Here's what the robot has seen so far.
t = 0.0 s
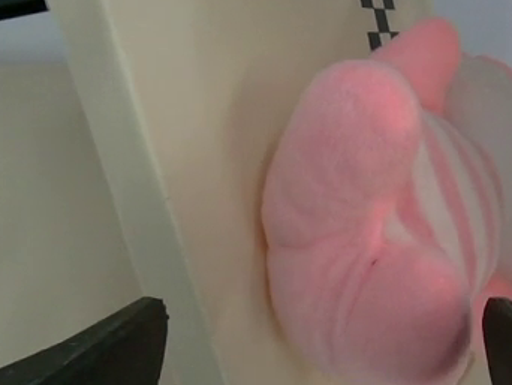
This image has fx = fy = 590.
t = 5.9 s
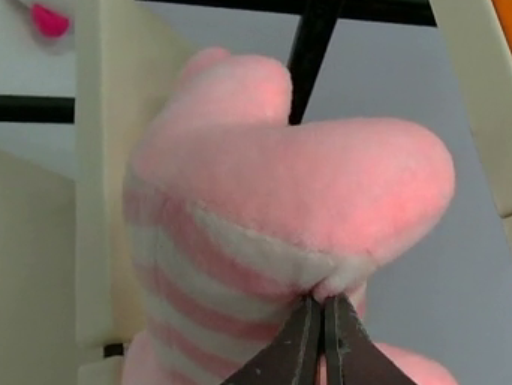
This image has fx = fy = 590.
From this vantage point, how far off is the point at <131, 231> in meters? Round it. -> 0.16
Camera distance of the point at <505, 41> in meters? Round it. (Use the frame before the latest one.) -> 0.51
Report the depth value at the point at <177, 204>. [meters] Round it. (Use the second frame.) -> 0.14
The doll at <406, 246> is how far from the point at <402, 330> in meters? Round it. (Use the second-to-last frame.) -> 0.02
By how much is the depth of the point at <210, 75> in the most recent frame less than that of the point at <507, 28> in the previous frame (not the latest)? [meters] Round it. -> 0.32
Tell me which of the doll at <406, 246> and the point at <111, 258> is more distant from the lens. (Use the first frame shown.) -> point at <111, 258>
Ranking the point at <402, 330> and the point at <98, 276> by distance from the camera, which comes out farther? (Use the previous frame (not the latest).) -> point at <98, 276>
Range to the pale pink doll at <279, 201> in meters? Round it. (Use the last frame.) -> 0.13
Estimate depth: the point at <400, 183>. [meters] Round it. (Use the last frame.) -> 0.14
